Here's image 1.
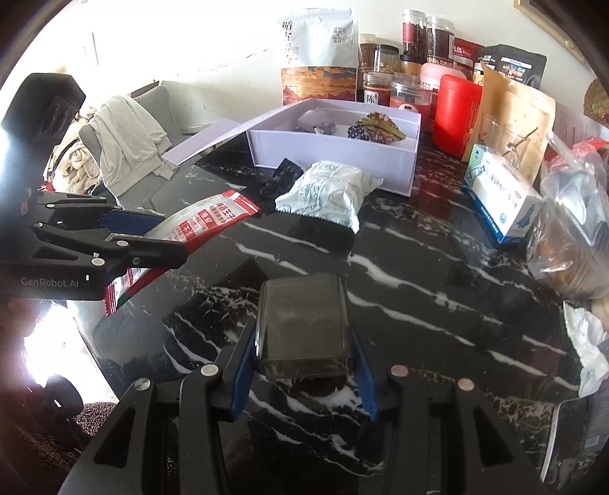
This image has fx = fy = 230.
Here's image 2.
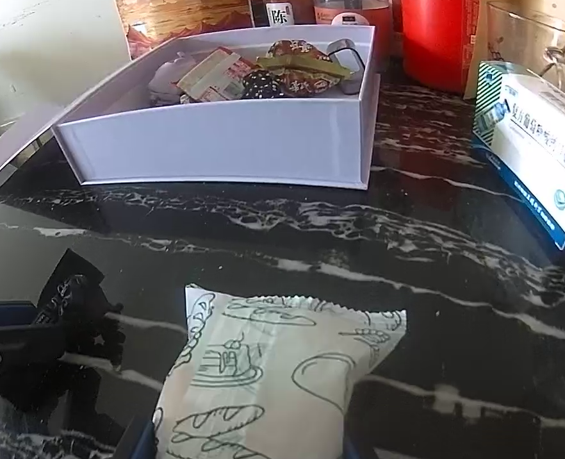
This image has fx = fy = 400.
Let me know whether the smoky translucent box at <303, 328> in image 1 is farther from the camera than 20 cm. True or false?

false

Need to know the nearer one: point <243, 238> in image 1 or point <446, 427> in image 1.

point <446, 427> in image 1

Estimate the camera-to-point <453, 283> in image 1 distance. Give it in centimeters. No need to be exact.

18

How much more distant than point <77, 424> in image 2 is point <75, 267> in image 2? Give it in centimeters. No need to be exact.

4

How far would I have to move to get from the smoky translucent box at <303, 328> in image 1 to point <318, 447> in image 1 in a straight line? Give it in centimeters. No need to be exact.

9

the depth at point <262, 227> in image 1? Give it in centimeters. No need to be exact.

24

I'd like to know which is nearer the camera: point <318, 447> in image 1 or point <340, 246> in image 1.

point <318, 447> in image 1

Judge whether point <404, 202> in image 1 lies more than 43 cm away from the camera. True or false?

false

